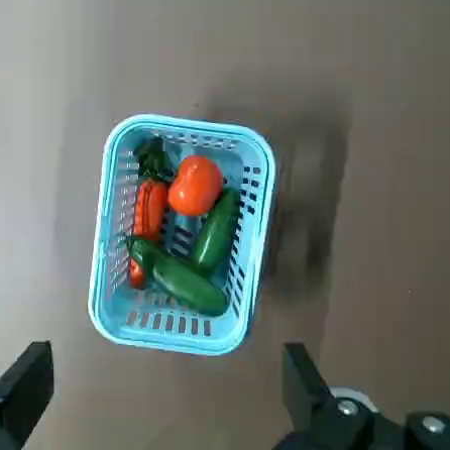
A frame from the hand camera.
Estimate the real-world distance between the light-blue shopping basket near column 170, row 336 and the tomato near column 197, row 186. Roughly is fine.
20 centimeters
I'm curious how wide the tomato near column 197, row 186 is. Roughly is fine.
7 centimeters
